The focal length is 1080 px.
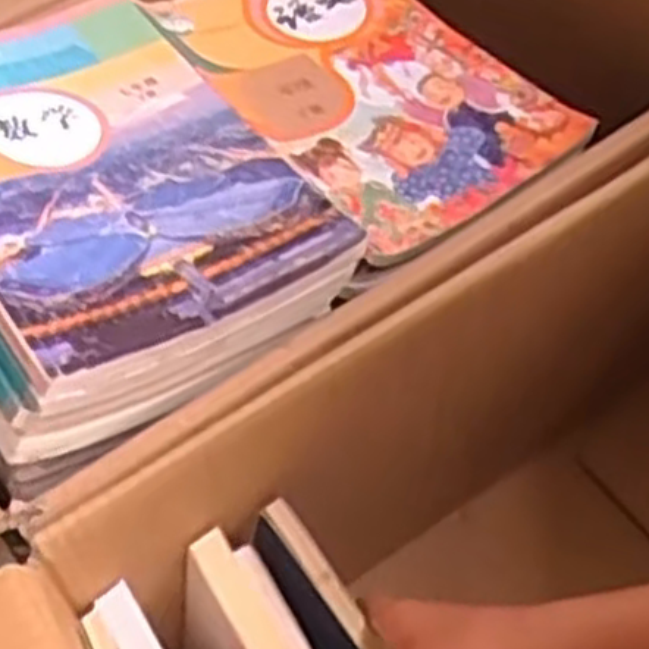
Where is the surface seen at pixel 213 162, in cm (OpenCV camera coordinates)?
(-6.2, -9.1, 60.3)

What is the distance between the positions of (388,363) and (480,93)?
218 mm

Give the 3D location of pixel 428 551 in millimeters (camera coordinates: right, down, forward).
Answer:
(75, 164, 791)

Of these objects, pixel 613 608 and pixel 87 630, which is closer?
pixel 613 608

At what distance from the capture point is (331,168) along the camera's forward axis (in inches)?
25.30

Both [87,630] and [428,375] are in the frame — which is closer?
[87,630]

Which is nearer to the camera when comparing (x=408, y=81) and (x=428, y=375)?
(x=428, y=375)

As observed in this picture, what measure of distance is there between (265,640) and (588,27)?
0.523 m

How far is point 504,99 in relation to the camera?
689 millimetres

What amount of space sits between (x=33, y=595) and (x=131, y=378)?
0.350 ft

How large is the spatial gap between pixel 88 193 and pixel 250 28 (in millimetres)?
225

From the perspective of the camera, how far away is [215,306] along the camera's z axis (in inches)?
21.02

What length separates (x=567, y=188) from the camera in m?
0.603

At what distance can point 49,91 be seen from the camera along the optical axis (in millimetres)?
622

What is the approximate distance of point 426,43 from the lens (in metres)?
0.731

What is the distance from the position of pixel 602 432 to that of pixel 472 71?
29.3cm

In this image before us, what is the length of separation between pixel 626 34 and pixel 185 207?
1.293ft

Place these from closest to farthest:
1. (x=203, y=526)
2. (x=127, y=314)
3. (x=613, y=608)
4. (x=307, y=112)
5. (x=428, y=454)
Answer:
1. (x=613, y=608)
2. (x=127, y=314)
3. (x=203, y=526)
4. (x=307, y=112)
5. (x=428, y=454)

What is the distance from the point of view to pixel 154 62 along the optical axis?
64.9 cm

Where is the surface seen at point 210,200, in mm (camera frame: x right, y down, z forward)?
(-61, -67, 579)

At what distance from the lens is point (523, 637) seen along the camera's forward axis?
18.40 inches

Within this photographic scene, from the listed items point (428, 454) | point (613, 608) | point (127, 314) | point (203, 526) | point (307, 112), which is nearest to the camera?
point (613, 608)

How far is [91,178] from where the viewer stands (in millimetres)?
579
